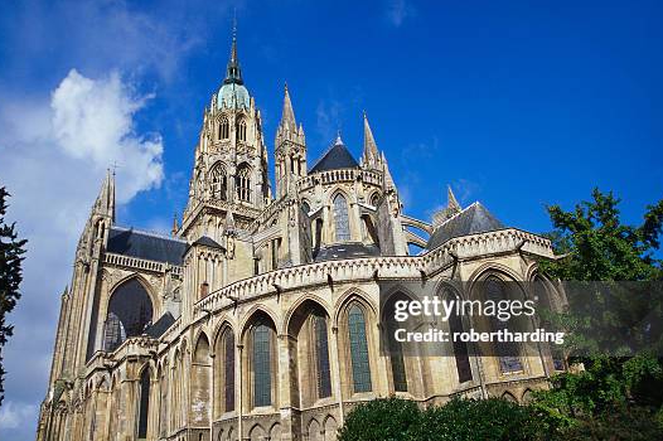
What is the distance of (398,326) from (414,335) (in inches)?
29.3

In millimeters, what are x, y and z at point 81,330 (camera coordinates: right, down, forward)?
(-19886, 8762, 40437)

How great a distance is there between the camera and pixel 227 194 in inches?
1885

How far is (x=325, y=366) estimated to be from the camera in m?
22.6

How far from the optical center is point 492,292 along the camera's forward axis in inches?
832

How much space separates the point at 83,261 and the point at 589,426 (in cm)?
4058

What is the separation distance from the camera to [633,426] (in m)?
11.7

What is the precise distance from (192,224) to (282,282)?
26503 millimetres

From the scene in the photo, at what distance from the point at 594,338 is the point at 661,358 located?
1897mm

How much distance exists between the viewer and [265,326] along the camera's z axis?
24148mm

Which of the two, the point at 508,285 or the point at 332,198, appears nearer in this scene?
the point at 508,285

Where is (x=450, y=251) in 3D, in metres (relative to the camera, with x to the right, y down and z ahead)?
(4.87, 1.27, 21.55)

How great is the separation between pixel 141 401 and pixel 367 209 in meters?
18.6

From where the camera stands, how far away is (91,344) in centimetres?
4072

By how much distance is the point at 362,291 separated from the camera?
2278 cm

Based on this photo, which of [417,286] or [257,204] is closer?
[417,286]

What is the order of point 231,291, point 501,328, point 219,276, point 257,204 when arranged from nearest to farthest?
point 501,328, point 231,291, point 219,276, point 257,204

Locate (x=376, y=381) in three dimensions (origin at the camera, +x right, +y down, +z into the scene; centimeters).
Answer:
(185, 667, 2154)

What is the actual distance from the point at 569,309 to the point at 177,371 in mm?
19900

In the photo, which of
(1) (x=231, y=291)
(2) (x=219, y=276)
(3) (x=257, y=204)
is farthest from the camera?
(3) (x=257, y=204)

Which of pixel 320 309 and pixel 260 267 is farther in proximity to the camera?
pixel 260 267

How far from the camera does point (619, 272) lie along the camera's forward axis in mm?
16392

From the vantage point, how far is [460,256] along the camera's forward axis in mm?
21472
